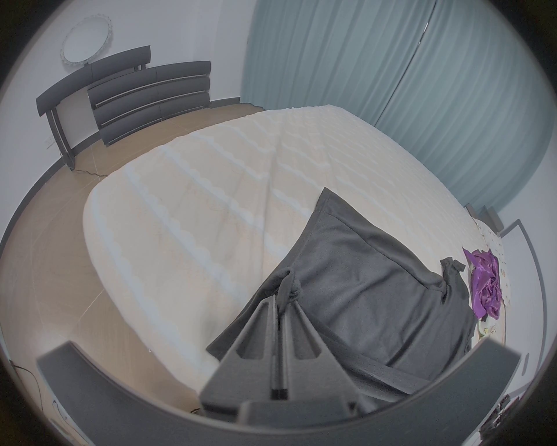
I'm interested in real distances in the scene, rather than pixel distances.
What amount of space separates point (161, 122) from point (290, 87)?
141.1 centimetres

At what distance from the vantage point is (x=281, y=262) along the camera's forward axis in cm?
17.0

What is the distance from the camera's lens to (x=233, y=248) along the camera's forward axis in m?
0.167

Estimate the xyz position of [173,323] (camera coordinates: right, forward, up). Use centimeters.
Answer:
(-9.9, 10.9, -9.6)

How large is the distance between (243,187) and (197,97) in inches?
72.70

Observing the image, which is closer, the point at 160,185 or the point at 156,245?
the point at 156,245

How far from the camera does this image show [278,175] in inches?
10.21

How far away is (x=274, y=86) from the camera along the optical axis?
1.394 metres

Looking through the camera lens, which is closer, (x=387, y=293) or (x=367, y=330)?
(x=367, y=330)

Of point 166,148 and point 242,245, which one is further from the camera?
point 166,148

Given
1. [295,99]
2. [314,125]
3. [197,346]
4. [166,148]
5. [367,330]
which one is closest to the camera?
[197,346]

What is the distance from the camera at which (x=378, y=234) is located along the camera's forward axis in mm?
221

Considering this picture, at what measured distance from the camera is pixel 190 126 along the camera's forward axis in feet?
3.708

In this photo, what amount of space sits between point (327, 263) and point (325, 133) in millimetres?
458

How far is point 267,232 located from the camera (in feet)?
0.618

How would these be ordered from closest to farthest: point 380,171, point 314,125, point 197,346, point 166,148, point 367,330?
point 197,346
point 367,330
point 166,148
point 380,171
point 314,125

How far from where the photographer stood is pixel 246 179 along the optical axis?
0.773ft

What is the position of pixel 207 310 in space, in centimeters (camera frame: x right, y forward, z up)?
(-6.8, 12.5, -8.4)

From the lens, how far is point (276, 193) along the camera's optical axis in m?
0.232

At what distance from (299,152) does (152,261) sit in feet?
1.109

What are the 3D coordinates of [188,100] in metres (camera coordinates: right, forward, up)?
(-0.941, 1.165, 1.294)

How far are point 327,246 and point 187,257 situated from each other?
16.7 cm

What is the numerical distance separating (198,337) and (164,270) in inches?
2.99
